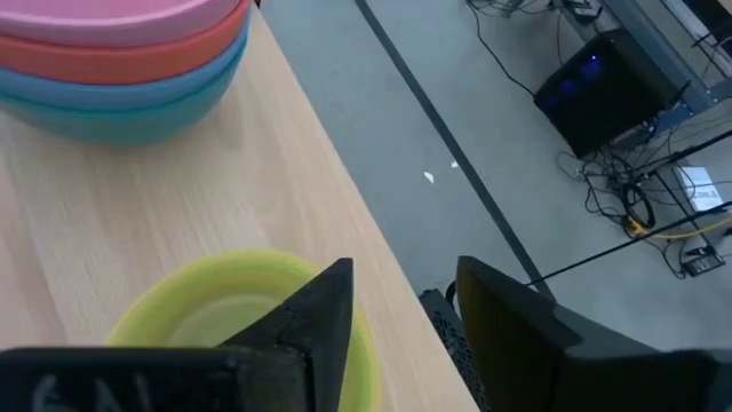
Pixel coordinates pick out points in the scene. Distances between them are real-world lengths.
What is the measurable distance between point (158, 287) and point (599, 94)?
2.201 m

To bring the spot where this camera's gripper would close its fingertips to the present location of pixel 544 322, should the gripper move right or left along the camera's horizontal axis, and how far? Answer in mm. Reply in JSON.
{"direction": "right", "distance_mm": 21}

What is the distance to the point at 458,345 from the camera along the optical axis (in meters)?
0.750

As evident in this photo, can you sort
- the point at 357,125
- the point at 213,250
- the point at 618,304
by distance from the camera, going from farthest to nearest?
the point at 618,304, the point at 357,125, the point at 213,250

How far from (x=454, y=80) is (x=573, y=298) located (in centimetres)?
121.4

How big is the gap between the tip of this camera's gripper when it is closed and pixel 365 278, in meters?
0.161

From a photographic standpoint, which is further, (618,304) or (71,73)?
(618,304)

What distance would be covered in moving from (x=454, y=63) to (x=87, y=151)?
2.037 m

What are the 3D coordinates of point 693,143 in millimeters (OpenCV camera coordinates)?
(1889, -373, 2117)

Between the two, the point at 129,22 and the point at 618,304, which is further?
the point at 618,304

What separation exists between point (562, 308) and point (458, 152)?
1751 mm

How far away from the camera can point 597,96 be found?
6.130ft

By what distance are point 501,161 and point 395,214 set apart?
0.705 m

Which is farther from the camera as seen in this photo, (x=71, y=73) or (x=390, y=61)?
(x=390, y=61)

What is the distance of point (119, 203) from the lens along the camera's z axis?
0.734 ft

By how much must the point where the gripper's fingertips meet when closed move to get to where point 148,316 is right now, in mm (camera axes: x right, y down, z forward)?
(-106, 29, 51)

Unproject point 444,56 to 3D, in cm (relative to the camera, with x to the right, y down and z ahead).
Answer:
(41.7, -81.9, 199.5)

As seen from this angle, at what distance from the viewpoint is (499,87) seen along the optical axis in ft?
6.775

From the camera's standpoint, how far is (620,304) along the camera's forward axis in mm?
1757

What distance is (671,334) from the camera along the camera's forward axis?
1807 millimetres

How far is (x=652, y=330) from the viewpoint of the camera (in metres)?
1.772

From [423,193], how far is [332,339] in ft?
5.011

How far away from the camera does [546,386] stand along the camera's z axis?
0.062 m

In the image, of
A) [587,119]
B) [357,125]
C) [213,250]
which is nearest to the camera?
[213,250]

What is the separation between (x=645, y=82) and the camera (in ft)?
5.528

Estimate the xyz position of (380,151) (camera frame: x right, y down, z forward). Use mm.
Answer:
(56, -241, 1581)

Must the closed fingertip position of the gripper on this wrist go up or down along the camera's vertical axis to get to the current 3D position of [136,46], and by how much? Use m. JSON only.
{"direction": "up", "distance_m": 0.082}
